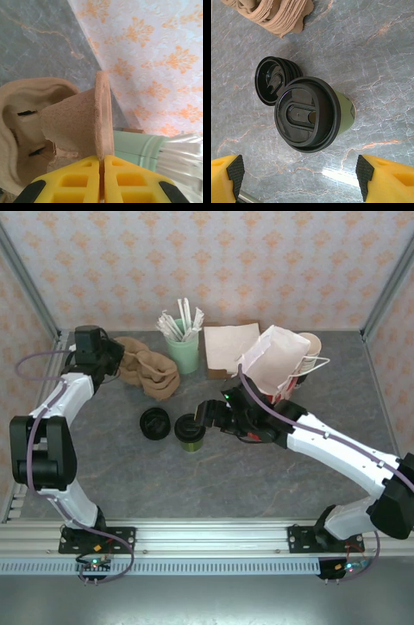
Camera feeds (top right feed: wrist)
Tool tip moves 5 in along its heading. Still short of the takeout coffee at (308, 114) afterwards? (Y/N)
N
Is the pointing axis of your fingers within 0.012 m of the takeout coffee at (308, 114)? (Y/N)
N
